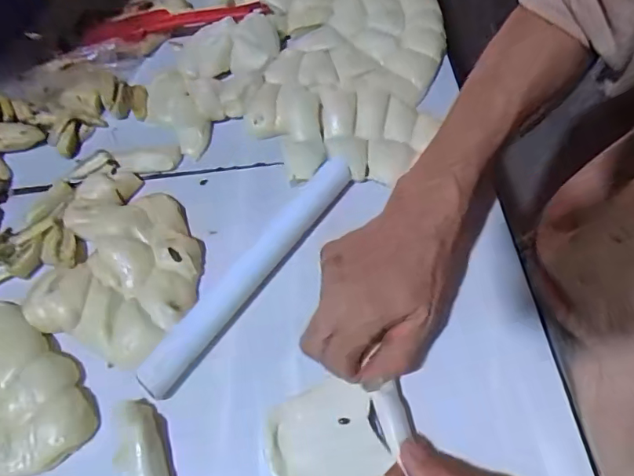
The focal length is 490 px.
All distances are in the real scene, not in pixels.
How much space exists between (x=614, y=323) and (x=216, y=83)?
15.22 inches

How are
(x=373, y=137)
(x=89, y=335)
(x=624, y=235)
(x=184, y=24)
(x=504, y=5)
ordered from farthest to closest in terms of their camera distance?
1. (x=504, y=5)
2. (x=184, y=24)
3. (x=373, y=137)
4. (x=89, y=335)
5. (x=624, y=235)

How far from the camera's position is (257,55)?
509 mm

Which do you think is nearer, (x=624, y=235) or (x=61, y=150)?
(x=624, y=235)

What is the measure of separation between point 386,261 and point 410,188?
0.198 feet

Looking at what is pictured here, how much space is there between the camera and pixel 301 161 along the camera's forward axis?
1.413 ft

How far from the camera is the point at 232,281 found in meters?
0.386

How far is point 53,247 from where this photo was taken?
0.409m

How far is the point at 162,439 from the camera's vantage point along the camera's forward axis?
327 millimetres

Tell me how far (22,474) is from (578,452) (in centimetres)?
36.3

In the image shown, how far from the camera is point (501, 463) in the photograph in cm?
33.4

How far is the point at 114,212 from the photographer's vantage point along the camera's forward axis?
0.407 meters

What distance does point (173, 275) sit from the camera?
1.243ft

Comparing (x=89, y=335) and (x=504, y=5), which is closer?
(x=89, y=335)

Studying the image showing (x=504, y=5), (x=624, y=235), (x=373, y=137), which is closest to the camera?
(x=624, y=235)

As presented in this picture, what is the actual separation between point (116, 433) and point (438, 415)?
22.3 centimetres

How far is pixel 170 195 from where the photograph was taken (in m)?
0.432

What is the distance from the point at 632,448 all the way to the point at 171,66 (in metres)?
0.508

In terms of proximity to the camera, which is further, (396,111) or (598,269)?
(396,111)

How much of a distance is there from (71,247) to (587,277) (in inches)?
15.19

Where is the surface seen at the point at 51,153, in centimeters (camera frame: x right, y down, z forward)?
(-24.8, -7.9, 46.0)

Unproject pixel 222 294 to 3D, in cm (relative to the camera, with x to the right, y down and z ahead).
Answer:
(-7.3, 4.3, 38.1)

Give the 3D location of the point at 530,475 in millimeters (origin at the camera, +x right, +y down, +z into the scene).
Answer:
(140, 157, 325)
